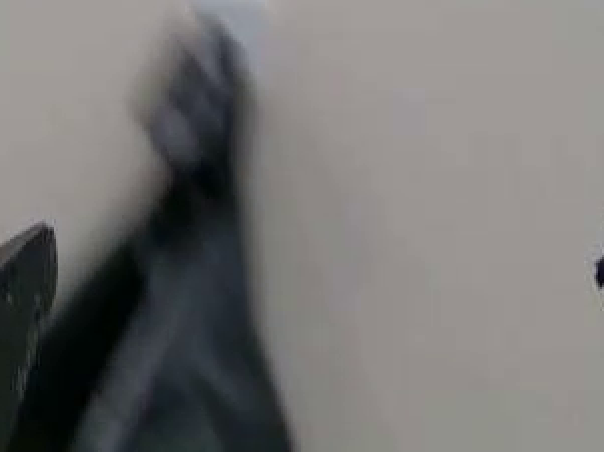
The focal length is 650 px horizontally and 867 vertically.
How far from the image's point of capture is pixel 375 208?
0.375 m

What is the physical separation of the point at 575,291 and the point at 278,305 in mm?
163

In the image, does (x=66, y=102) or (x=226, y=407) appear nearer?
(x=226, y=407)

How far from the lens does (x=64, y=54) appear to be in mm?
433

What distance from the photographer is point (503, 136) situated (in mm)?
359

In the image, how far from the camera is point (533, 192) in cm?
35.4

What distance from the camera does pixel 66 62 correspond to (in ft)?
1.419

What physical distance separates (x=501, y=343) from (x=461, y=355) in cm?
2.1

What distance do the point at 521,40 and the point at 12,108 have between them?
33.3cm

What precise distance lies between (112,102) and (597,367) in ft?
1.021

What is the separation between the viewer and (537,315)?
1.150ft

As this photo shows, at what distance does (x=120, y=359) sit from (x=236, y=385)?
0.064m

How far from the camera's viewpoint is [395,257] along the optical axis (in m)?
0.371

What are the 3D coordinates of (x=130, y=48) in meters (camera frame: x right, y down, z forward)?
(-0.114, -0.088, 0.420)

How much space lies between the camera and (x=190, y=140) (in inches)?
14.06

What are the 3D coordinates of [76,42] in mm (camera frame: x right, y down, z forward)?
(-154, -94, 431)

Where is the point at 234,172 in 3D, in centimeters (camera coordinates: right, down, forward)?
(-3.9, -2.3, 36.3)

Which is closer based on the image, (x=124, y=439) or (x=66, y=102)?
(x=124, y=439)

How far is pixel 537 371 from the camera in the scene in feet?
1.146

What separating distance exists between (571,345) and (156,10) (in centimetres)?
28.8
